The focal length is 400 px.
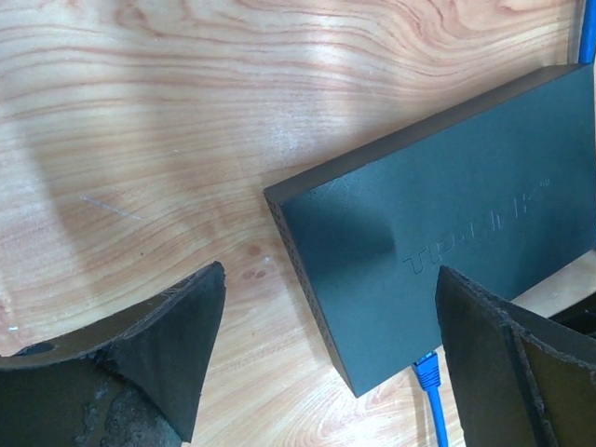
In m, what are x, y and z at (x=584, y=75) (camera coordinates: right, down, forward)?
(0.130, -0.067, 0.171)

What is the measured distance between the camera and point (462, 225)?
0.17 metres

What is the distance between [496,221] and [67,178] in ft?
0.56

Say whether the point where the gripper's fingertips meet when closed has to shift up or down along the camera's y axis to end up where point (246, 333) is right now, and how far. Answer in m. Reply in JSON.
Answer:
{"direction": "down", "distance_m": 0.030}

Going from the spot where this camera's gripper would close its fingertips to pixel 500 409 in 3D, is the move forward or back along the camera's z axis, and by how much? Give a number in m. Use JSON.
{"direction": "back", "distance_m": 0.060}

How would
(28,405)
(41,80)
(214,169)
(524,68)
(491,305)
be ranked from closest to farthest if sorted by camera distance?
(28,405) < (491,305) < (41,80) < (214,169) < (524,68)

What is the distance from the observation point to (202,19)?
0.461 ft

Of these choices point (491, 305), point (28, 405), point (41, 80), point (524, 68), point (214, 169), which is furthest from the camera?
point (524, 68)

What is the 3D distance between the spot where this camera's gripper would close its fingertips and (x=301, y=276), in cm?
2.1

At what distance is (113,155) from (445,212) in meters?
0.13

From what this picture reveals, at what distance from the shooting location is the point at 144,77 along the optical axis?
0.459 ft

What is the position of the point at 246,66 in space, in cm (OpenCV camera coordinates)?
(-1.9, -5.7, 14.9)

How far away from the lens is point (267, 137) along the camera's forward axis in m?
0.16

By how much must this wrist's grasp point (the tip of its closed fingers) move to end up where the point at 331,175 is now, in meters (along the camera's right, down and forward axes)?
(0.001, -0.037, 0.001)

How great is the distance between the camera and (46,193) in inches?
5.51

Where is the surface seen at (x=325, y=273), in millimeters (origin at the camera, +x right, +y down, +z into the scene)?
(11, 19, 154)

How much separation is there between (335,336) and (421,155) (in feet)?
0.26

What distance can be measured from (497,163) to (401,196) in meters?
0.05

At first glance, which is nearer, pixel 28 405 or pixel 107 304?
pixel 28 405

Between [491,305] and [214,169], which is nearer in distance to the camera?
[491,305]

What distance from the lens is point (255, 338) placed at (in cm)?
18.1

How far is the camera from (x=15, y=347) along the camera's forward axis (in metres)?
0.15

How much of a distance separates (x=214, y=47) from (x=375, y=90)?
6.7cm

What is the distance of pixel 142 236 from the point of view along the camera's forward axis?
15.4 cm

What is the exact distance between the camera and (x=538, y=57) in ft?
0.63

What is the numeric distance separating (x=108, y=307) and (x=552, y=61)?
9.26 inches

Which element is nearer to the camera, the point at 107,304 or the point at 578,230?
the point at 107,304
